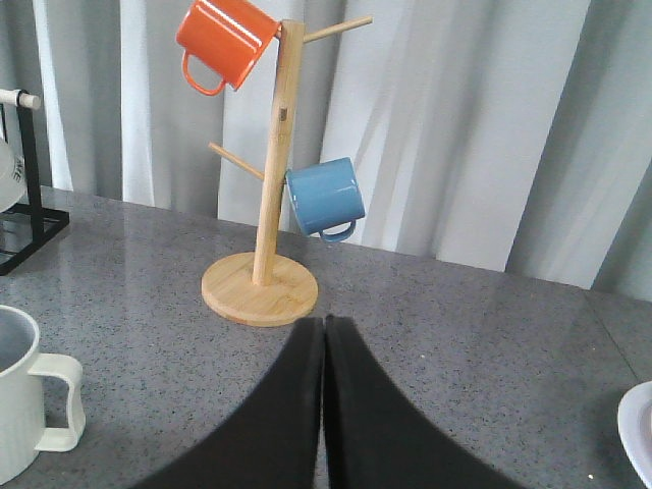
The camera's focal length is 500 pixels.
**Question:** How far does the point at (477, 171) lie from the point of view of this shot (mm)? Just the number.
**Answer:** 635

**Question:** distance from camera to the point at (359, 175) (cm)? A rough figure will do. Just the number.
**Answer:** 65

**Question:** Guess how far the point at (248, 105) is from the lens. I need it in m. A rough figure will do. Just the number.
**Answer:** 0.65

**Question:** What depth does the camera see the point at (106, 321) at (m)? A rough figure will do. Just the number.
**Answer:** 0.49

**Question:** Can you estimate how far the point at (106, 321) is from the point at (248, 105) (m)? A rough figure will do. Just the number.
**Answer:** 0.32

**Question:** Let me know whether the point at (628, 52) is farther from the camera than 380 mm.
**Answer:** yes

